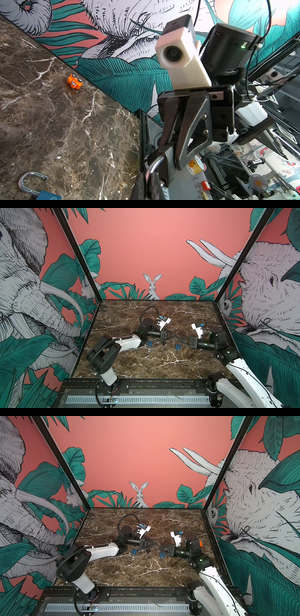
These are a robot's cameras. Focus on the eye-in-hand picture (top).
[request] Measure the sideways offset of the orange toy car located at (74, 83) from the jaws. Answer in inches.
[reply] 9.1 inches left.
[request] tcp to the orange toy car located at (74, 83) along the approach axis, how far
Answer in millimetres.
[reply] 344 millimetres.
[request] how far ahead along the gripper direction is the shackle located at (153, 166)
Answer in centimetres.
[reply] 1.0 centimetres.
